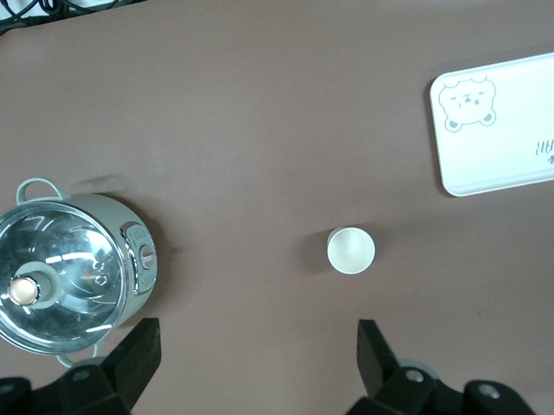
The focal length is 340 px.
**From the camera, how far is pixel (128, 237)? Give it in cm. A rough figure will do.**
54 centimeters

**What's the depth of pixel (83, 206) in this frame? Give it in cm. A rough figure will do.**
52 centimeters

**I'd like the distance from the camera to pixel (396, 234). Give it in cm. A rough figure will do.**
63 centimeters

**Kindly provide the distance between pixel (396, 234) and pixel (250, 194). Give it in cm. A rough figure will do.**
28 centimeters

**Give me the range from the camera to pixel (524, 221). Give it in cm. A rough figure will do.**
62 centimeters

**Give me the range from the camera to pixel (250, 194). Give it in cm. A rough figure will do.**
63 centimeters

